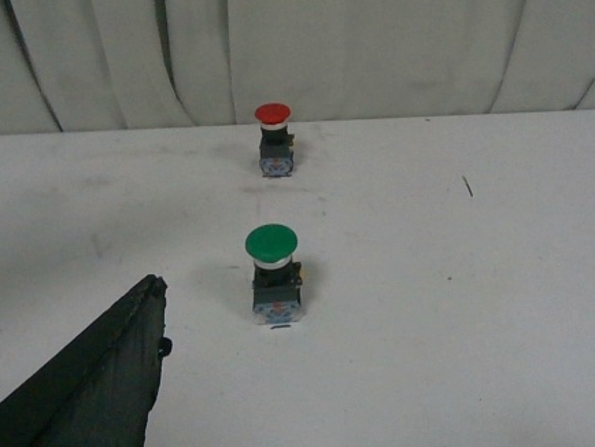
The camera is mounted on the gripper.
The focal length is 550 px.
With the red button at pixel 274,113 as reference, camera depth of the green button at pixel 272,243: closer.
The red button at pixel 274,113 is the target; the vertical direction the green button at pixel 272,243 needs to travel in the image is up.
